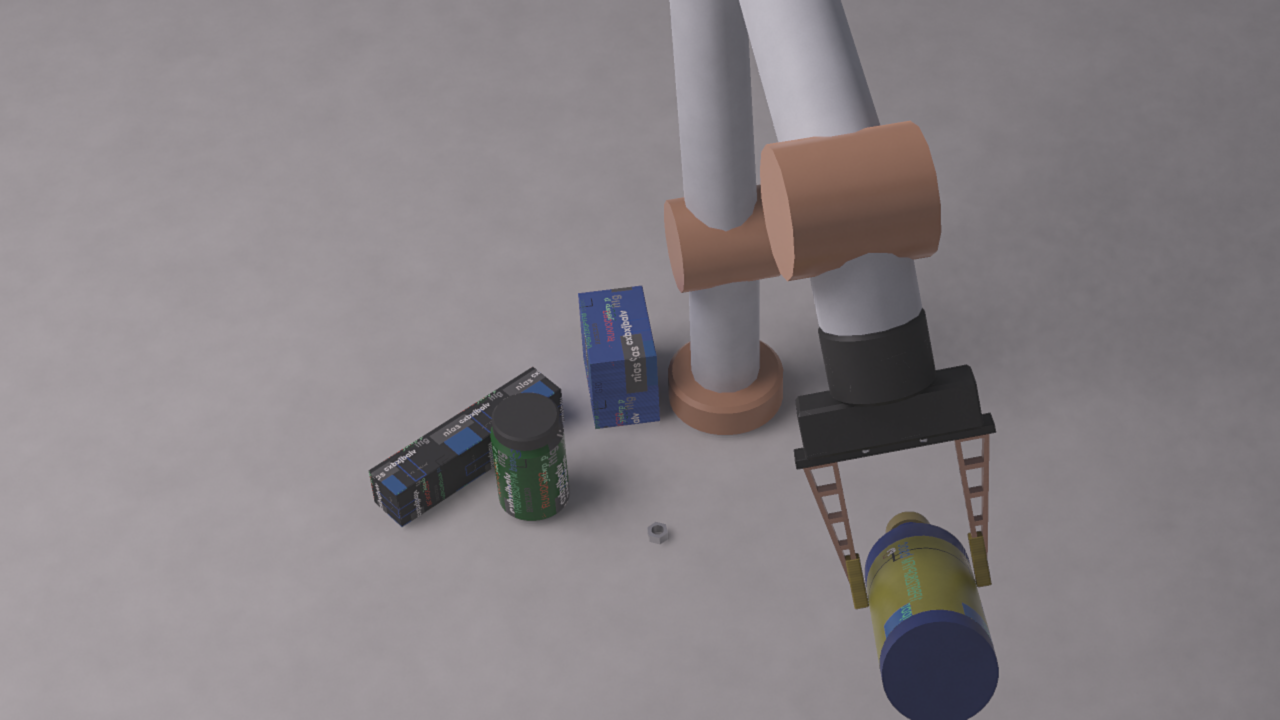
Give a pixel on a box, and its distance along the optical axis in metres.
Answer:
(448,454), 1.802 metres

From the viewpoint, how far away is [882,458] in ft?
6.021

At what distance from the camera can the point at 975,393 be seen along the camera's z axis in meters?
1.219

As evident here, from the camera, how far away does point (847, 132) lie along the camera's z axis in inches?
46.91

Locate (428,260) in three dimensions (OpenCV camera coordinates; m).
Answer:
(-0.203, -0.096, 2.043)

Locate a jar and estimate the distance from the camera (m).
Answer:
[529, 456], 1.739 m

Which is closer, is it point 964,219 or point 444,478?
point 444,478

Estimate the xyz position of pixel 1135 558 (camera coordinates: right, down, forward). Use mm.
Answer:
(407, 163, 1745)

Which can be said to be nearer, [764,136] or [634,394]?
[634,394]

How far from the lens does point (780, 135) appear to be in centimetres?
122.3

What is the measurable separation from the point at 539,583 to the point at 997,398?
446mm

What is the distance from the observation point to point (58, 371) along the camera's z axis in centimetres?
195.4

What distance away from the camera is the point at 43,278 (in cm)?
204.7

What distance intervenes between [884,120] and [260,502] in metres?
0.762

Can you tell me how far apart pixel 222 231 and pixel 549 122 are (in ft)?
1.158

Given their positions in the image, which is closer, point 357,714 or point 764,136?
point 357,714

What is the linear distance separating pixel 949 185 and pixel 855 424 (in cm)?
90.6

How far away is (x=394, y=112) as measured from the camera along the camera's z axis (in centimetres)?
221.0

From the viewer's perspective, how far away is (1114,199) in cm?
206.6
